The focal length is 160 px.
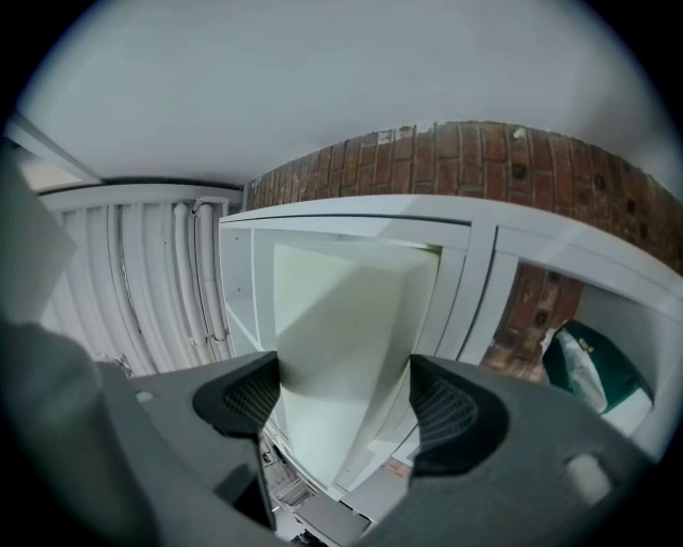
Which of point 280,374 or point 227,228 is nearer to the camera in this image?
point 280,374

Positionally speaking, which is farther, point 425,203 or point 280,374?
point 425,203

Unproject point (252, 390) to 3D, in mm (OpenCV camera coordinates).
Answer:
(-37, 49, 54)

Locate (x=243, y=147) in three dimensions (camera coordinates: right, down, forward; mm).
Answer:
(-419, -541, 538)

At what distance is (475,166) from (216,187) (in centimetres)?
154.4

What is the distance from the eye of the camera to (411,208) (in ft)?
0.414

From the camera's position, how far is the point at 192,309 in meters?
0.901

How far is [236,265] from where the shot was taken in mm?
540

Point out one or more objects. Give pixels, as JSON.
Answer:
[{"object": "box", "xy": [342, 331]}]

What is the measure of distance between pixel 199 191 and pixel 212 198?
7.87 inches

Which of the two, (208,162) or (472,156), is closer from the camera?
(472,156)

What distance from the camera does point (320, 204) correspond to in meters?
0.191

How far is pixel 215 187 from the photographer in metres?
1.099

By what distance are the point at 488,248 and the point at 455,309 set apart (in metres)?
0.054

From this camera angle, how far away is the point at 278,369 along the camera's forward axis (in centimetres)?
7.8

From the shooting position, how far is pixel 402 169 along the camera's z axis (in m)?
0.401

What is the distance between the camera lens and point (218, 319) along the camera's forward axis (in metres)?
1.064

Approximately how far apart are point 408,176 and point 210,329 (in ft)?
5.311
